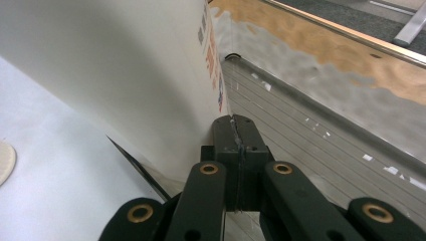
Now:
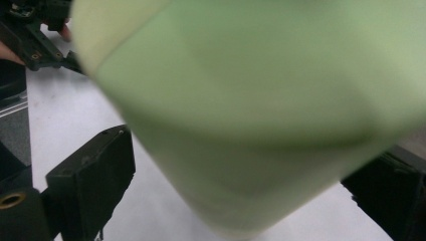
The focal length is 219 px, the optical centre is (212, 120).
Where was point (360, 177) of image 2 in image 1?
on the gripper
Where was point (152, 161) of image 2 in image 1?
out of view
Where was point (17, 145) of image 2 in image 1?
out of view
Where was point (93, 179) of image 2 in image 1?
on the gripper
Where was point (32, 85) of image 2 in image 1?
out of view
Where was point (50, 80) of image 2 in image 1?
out of view
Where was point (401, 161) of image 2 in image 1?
on the gripper
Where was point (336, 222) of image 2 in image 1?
out of view
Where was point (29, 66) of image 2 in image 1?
out of view
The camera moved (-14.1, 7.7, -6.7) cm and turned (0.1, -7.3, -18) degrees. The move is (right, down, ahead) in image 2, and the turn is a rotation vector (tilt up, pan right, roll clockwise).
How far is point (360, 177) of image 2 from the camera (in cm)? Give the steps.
In image 1: it moves with the camera, so can't triangulate
Depth ~ 7.4 cm
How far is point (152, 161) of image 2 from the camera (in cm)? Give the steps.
In image 1: out of view, so can't triangulate
Depth ~ 22.1 cm
